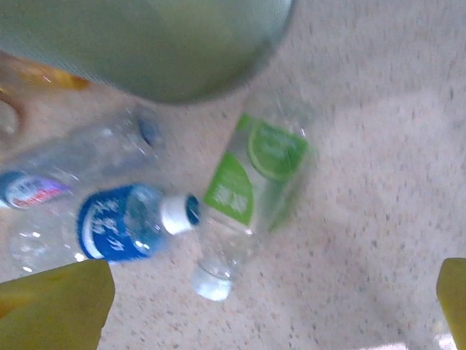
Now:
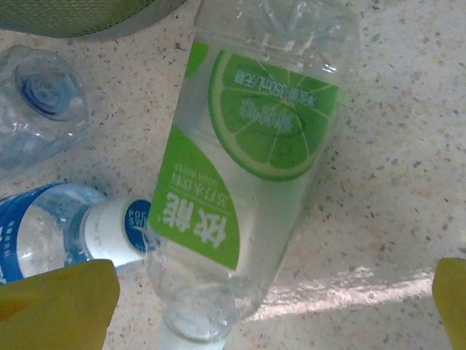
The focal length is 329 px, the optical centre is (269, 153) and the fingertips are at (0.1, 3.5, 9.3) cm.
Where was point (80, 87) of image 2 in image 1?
[160, 131]
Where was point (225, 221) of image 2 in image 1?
[247, 200]
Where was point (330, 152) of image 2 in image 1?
[304, 180]
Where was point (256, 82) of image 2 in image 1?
[270, 134]
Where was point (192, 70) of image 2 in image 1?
[240, 127]
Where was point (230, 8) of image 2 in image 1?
[260, 101]
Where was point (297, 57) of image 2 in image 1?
[290, 126]
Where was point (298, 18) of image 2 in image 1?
[292, 110]
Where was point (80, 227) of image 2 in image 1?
[158, 208]
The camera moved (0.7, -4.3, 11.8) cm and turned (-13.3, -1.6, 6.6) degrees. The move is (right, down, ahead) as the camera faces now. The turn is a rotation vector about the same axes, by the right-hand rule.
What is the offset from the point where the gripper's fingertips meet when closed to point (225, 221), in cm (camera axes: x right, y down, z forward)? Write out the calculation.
Same point in image 1: (247, 200)
Lens distortion: small
Corrected for the turn = (247, 200) rotated by (13.3, 1.6, -6.6) degrees = (257, 125)
Parallax in y = 125 - 221 = -96 px
Pixels from centre = 125 - 153 = -28 px
Depth = (focal length × move down - pixels from centre × move ahead) / parallax = (329 × (-4.3) - (-28) × 11.8) / (-96) = (-1414.7 - (-330.4)) / (-96) = -1084.3 / (-96) = 11.3 cm
Right of the camera = (x - centre x) × depth / focal length = (225 - 269) × 11.3 / 329 = -1.5 cm
Down from the camera = (y - centre y) × depth / focal length = (221 - 153) × 11.3 / 329 = 2.3 cm
Offset = (right, down, depth) - fingertips = (-1.5, 2.3, 11.3) - (0.1, 3.5, 9.3) = (-1.6, -1.2, 2.0) cm
Would the fingertips close on that exact spot? no
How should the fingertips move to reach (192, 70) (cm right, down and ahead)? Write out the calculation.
Same point in image 1: (240, 127)
Lens distortion: small
Corrected for the turn = (240, 127) rotated by (13.3, 1.6, -6.6) degrees = (241, 51)
Parallax in x = 241 - 192 = 49 px
Pixels from centre = 241 - 269 = -28 px
Depth = (focal length × move right - pixels from centre × move ahead) / parallax = (329 × 0.7 - (-28) × 11.8) / 49 = (230.3 - (-330.4)) / 49 = 560.7 / 49 = 11.4 cm
Right of the camera = (x - centre x) × depth / focal length = (192 - 269) × 11.4 / 329 = -2.7 cm
Down from the camera = (y - centre y) × depth / focal length = (70 - 153) × 11.4 / 329 = -2.9 cm
Offset = (right, down, depth) - fingertips = (-2.7, -2.9, 11.4) - (0.1, 3.5, 9.3) = (-2.8, -6.4, 2.1) cm
Would the fingertips close on that exact spot? no
